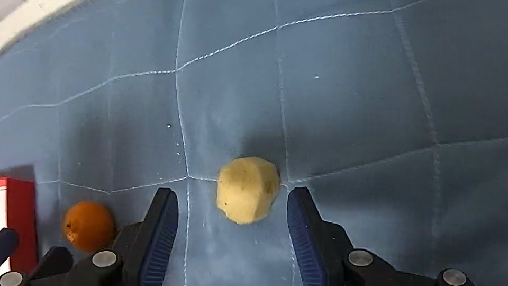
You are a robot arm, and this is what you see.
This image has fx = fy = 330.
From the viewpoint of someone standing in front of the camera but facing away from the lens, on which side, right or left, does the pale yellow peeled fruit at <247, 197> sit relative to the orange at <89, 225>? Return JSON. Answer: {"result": "right"}
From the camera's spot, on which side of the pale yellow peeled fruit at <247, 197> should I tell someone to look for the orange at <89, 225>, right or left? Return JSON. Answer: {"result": "left"}
